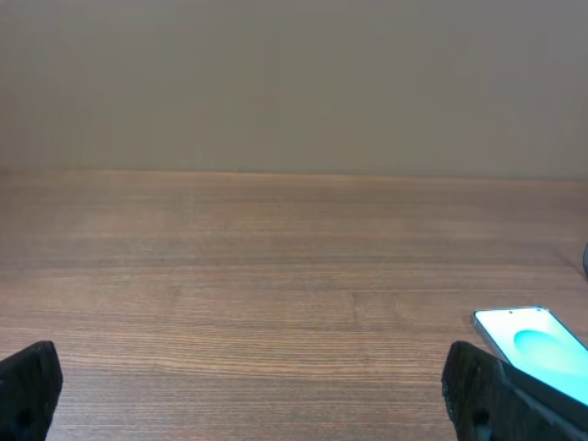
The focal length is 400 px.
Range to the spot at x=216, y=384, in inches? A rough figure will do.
11
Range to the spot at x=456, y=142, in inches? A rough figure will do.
25
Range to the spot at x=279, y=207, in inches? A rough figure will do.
21
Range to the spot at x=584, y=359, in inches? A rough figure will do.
13
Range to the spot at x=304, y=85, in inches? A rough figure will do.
22
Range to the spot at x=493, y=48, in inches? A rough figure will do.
22
